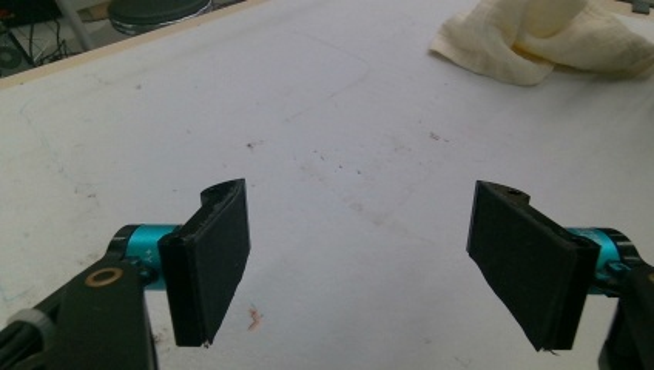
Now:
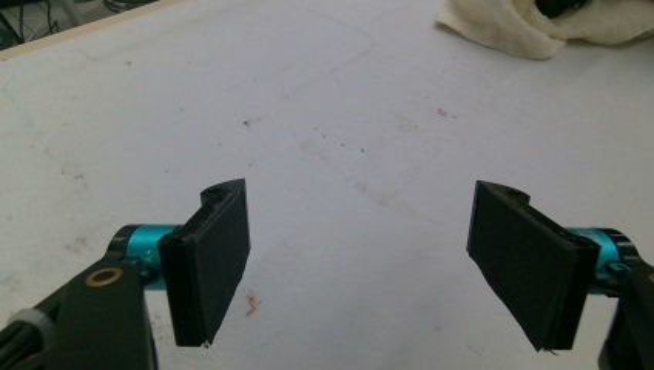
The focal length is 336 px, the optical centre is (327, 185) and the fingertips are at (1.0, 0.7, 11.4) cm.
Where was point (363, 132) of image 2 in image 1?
[360, 154]
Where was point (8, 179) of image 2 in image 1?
[25, 197]
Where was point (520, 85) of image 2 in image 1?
[509, 110]
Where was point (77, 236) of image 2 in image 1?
[90, 252]
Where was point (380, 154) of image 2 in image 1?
[375, 176]
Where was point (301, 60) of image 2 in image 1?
[302, 85]
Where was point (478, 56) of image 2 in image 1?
[470, 82]
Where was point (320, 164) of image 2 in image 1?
[318, 185]
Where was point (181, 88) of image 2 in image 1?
[188, 111]
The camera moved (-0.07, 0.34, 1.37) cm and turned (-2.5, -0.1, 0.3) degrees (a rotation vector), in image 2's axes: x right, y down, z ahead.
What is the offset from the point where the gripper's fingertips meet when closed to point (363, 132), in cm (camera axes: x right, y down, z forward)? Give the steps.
In image 1: (360, 154)
Lens distortion: small
Without the rotation = (360, 154) rotated by (2.5, 0.1, -0.3) degrees = (361, 139)
Disparity in y = 139 - 132 = 7 px, too small to triangulate
Depth ≈ 24.2 cm
Right of the camera = (x - centre x) · depth / focal length = (363 - 327) · 24.2 / 336 = 2.6 cm
Down from the camera = (y - centre y) · depth / focal length = (132 - 185) · 24.2 / 336 = -3.8 cm
Offset = (right, down, depth) - fingertips = (2.6, -3.8, 24.2) - (1.0, 0.7, 11.4) = (1.6, -4.5, 12.8) cm
Is that point where the fingertips would close? no
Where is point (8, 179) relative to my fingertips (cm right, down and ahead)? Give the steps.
In image 1: (25, 197)
Lens distortion: small
Without the rotation = (25, 197) rotated by (2.5, 0.1, -0.3) degrees = (26, 184)
Disparity in x = 26 - 8 = 18 px
Pixels from centre = 26 - 327 = -301 px
Depth = (focal length · move right - pixels from centre · move ahead) / disparity = (336 · (-0.07) - (-301) · 1.37) / 18 = (-23.52 - (-412.37)) / 18 = 388.85 / 18 = 21.6 cm
Right of the camera ≈ -20.7 cm
Down from the camera ≈ -0.4 cm
Offset = (right, down, depth) - fingertips = (-20.7, -0.4, 21.6) - (1.0, 0.7, 11.4) = (-21.7, -1.1, 10.2) cm
Is that point where the fingertips would close? no
